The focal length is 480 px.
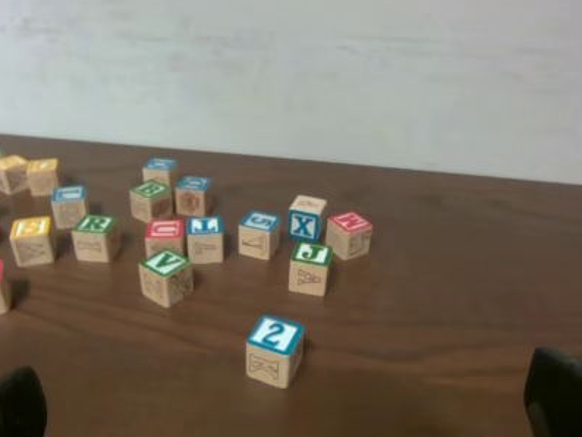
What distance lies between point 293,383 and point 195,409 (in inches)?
2.55

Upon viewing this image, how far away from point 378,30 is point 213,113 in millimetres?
224

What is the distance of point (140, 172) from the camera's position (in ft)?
1.868

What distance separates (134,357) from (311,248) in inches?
6.27

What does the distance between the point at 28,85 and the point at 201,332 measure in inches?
18.71

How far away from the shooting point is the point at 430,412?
294mm

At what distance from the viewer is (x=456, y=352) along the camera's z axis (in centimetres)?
34.0

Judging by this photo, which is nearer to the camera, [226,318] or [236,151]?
[226,318]

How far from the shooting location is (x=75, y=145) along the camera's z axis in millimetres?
633

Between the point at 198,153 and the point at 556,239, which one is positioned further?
the point at 198,153

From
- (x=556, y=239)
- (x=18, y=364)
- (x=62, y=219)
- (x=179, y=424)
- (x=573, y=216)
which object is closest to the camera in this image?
(x=179, y=424)

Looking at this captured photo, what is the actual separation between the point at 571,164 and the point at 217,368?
1.663ft

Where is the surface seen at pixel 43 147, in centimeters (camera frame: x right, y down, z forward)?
(-33.1, -9.5, 62.2)

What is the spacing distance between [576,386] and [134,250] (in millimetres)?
396

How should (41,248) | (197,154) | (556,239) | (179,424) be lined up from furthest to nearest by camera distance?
(197,154) → (556,239) → (41,248) → (179,424)

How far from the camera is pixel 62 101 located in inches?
24.63

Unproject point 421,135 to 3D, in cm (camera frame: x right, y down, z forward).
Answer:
(16.0, -10.2, 59.5)

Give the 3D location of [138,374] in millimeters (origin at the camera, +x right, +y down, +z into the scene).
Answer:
(-100, 102, 305)

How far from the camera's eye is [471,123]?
58.2cm

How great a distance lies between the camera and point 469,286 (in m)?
0.409

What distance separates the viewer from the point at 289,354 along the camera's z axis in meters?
0.288

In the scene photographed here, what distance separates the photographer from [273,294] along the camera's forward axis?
38.6 cm

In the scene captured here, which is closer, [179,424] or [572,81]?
[179,424]
